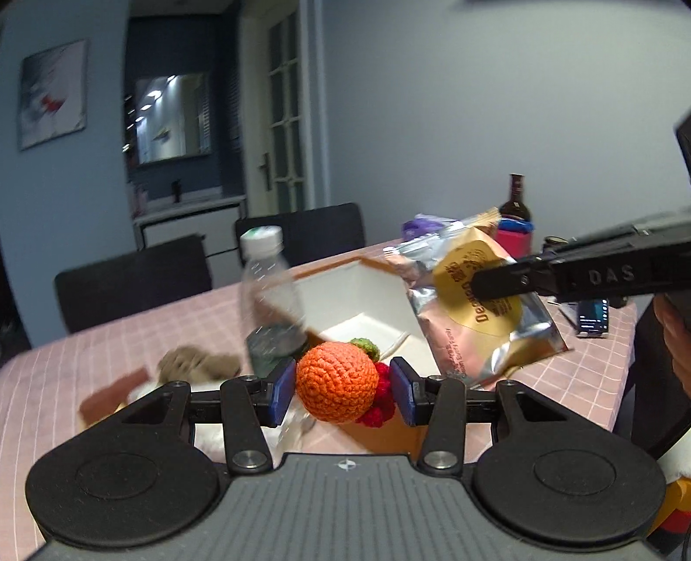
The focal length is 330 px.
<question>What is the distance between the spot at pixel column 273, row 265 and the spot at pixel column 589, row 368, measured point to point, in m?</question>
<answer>0.476 metres</answer>
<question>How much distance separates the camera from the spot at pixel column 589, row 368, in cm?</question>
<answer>39.0 centimetres</answer>
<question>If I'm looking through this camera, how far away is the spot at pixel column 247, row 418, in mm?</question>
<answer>77 millimetres</answer>
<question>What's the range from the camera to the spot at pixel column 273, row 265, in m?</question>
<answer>0.283 metres</answer>
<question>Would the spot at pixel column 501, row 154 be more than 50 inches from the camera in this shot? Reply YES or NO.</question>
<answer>NO</answer>
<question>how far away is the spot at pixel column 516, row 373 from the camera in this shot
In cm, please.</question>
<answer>40.9 centimetres</answer>
